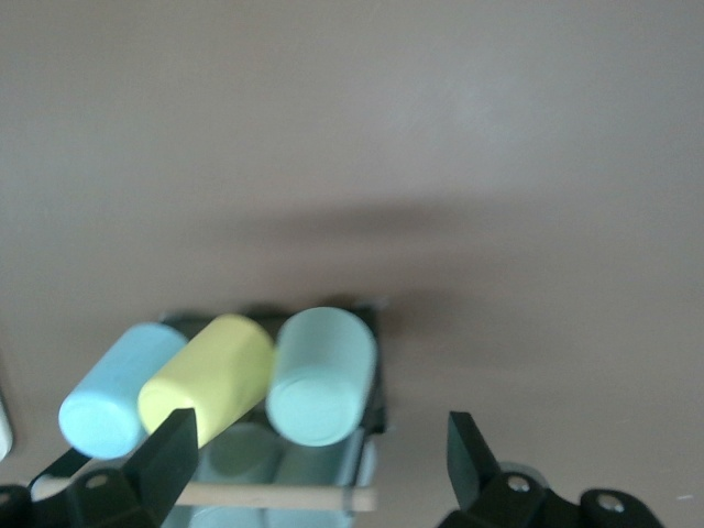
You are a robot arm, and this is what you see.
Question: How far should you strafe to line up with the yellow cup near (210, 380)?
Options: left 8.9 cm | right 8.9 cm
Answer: left 8.9 cm

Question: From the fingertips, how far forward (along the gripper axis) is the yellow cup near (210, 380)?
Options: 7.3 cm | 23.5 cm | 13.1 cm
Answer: 13.1 cm

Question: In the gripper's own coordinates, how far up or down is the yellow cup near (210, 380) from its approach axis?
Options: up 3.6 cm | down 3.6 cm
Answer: down 3.6 cm

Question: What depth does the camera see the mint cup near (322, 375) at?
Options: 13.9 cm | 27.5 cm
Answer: 27.5 cm

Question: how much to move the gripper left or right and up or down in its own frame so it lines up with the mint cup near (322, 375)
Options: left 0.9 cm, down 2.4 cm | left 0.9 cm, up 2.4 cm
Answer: left 0.9 cm, down 2.4 cm

